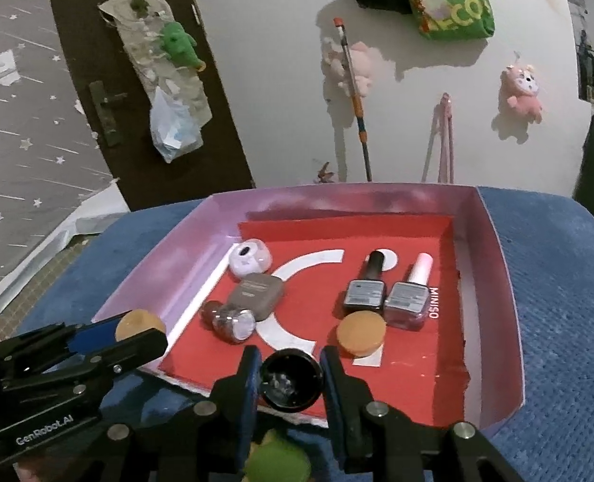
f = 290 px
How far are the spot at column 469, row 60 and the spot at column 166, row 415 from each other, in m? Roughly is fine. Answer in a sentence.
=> The distance of the spot at column 469, row 60 from the spot at column 166, row 415 is about 1.43 metres.
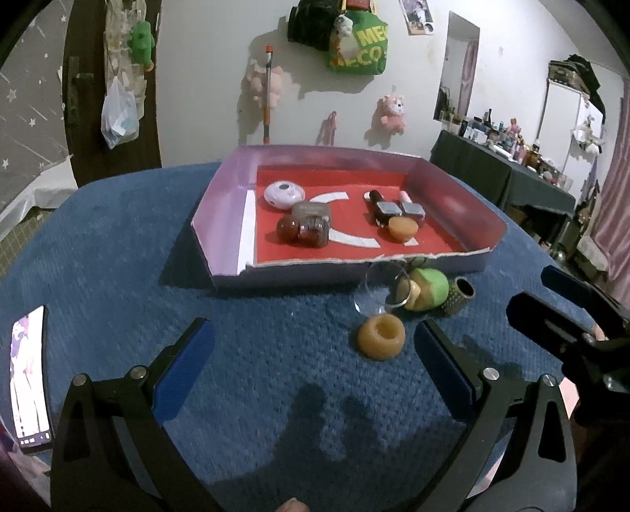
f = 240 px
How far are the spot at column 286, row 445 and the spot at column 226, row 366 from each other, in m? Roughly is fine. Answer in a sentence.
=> The distance of the spot at column 286, row 445 from the spot at column 226, row 366 is about 0.07 metres.
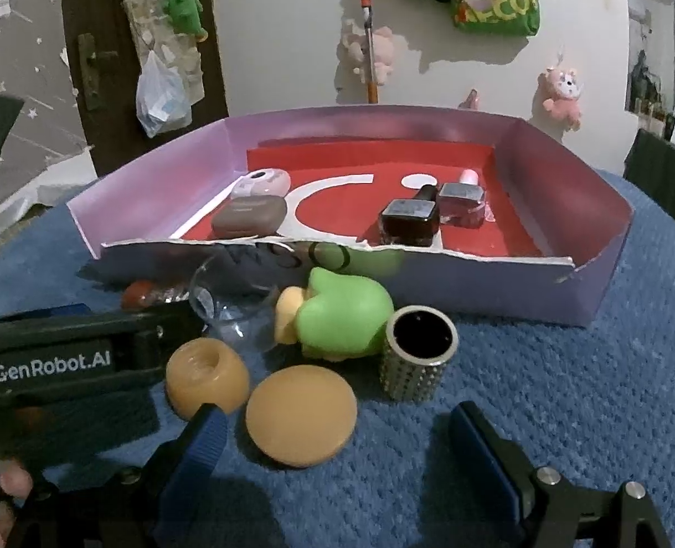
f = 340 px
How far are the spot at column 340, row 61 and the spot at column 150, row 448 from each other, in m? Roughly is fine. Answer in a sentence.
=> The distance of the spot at column 340, row 61 from the spot at column 150, row 448 is about 1.44 metres.
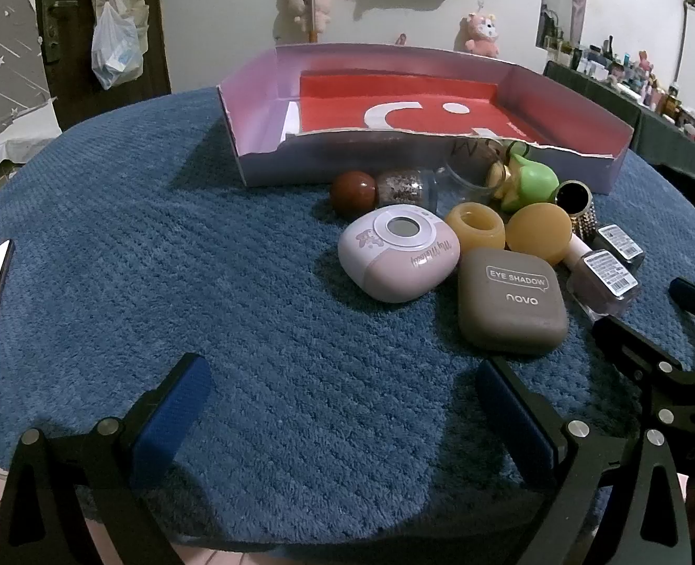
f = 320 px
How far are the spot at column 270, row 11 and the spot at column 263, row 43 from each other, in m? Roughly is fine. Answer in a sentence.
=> The distance of the spot at column 270, row 11 from the spot at column 263, row 43 is about 0.16 metres.
